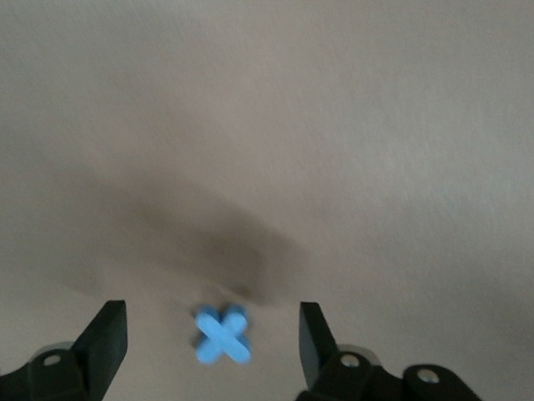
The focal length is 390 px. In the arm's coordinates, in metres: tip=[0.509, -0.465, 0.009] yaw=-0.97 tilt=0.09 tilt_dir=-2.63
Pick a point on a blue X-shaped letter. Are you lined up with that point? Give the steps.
Blue X-shaped letter: pixel (222, 336)
Where the gripper would land: (213, 318)
Error right in the picture ≈ 0.004 m
Error up in the picture ≈ -0.009 m
Picture right, in the arm's axes = (cos(yaw), sin(yaw)) = (cos(-0.97), sin(-0.97)) = (0.565, -0.825)
Picture up, in the arm's axes = (-sin(yaw), cos(yaw)) = (0.825, 0.565)
Move = error right × picture right + error up × picture up = 0.004 × (0.565, -0.825) + (-0.009) × (0.825, 0.565) = (-0.005, -0.008) m
New position = tip + move = (0.509, -0.465) + (-0.005, -0.008) = (0.504, -0.473) m
Length of the move = √((-0.005)² + (-0.008)²) = 0.009 m
Lined up (within 0.02 m)? 0.009 < 0.02, so yes
